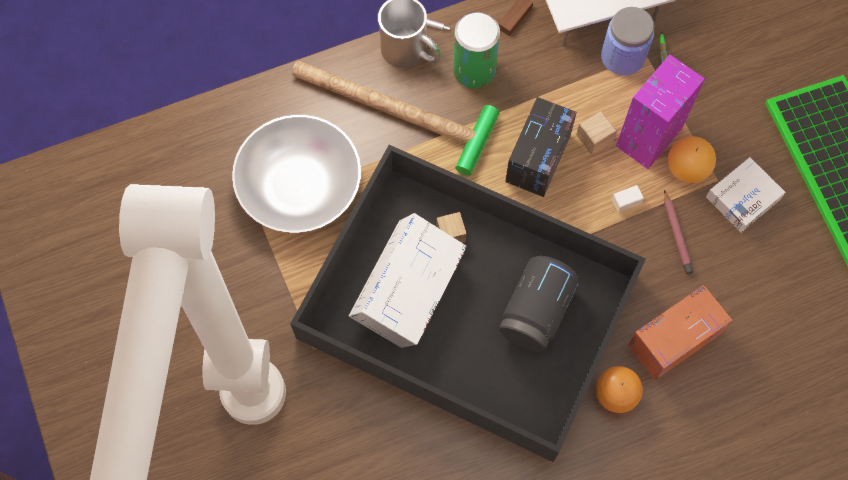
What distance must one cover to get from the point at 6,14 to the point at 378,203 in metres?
1.47

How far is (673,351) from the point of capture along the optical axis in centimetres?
157.8

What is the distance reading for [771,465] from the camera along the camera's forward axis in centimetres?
159.1

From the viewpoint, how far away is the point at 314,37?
2740mm

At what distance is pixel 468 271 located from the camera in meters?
1.69

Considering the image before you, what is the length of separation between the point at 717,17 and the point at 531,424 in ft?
2.37

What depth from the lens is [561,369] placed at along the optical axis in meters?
1.64

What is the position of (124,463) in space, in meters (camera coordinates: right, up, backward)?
(-0.276, -0.206, -1.071)

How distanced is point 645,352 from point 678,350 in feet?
0.15

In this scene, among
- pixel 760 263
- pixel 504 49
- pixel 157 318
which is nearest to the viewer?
pixel 157 318

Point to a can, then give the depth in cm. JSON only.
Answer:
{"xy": [476, 50], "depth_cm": 168.5}

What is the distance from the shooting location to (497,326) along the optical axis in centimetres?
165.7

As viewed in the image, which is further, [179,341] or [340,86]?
[340,86]

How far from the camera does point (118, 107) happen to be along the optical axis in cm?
267.7

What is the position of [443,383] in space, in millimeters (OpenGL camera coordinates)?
(27, -201, -1628)

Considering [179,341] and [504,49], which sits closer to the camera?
[179,341]

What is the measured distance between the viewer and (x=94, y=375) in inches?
64.54

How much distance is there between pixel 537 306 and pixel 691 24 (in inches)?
22.23
